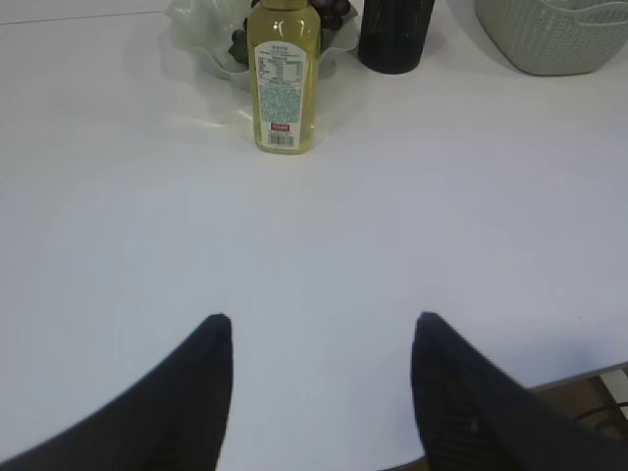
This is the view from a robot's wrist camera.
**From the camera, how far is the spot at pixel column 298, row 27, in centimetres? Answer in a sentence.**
The estimated depth of the spot at pixel column 298, row 27 from the camera is 38.8 centimetres.

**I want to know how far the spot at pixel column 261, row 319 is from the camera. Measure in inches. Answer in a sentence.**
The spot at pixel column 261, row 319 sits 14.8 inches from the camera.

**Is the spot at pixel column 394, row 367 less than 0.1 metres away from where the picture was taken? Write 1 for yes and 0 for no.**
0

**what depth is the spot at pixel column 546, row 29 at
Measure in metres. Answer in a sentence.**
From the viewpoint of this photo, the spot at pixel column 546, row 29 is 0.547 metres away.

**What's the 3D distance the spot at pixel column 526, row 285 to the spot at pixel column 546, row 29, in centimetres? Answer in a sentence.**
A string stretched from the spot at pixel column 526, row 285 to the spot at pixel column 546, row 29 would measure 31.2 centimetres.

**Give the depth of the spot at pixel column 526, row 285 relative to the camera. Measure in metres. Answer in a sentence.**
The z-distance from the camera to the spot at pixel column 526, row 285 is 0.410 metres.

